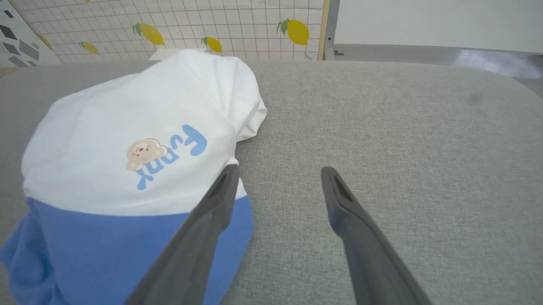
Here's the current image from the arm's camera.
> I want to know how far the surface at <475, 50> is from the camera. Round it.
About 89 centimeters.
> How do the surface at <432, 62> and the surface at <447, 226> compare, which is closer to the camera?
The surface at <447, 226> is nearer.
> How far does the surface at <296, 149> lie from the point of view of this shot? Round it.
Depth: 23 centimeters.
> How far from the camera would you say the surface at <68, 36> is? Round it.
It's about 88 centimeters away.
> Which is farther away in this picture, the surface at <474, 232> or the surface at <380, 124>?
My answer is the surface at <380, 124>.
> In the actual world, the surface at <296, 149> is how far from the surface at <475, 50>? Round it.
roughly 119 centimeters
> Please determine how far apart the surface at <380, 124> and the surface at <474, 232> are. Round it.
Close to 13 centimeters.
